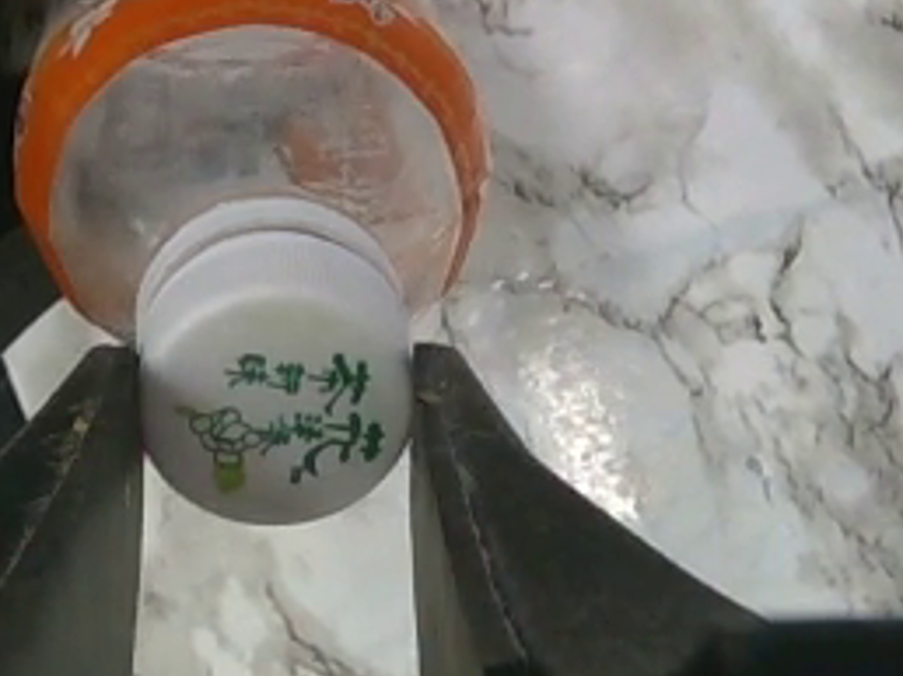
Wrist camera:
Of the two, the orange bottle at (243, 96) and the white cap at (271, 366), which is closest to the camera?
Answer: The white cap is closer.
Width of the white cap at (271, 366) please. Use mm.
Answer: About 27 mm.
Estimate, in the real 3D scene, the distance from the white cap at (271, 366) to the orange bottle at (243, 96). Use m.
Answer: Looks like 0.055 m.
